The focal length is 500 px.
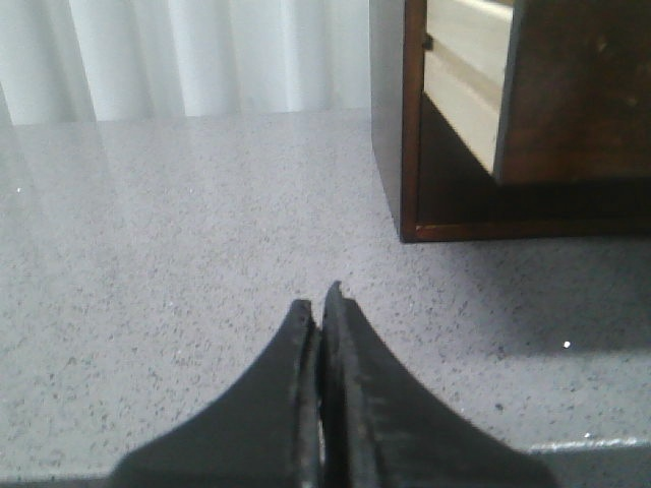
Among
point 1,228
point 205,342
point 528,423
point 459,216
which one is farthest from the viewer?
point 1,228

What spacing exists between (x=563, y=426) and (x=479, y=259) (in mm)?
143

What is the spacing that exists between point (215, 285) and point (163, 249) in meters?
0.075

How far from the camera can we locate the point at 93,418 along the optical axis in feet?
0.792

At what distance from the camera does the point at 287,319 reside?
0.105m

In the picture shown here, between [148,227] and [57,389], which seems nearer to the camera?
[57,389]

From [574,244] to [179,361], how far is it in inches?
11.06

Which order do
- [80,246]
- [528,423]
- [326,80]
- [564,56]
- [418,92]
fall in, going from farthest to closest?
[326,80] → [80,246] → [418,92] → [528,423] → [564,56]

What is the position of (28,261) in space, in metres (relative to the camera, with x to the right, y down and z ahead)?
(-0.228, 0.031, 0.387)

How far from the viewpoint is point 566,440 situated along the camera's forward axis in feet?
0.709

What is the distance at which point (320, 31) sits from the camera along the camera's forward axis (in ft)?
2.362

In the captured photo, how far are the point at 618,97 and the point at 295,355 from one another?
156 millimetres

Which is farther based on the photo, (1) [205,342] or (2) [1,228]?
(2) [1,228]

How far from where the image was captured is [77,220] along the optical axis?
452 millimetres

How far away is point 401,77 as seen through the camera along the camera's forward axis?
0.333m

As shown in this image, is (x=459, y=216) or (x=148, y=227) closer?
(x=459, y=216)

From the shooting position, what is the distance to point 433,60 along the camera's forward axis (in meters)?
0.299

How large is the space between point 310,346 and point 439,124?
0.872ft

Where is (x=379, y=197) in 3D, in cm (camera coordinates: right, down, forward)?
(4.9, -2.2, 45.7)

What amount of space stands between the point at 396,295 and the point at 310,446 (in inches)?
10.02

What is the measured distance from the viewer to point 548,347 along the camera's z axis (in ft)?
0.878

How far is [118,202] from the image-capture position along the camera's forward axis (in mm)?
482

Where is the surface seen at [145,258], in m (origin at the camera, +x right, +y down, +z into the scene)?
(-0.136, 0.028, 0.378)
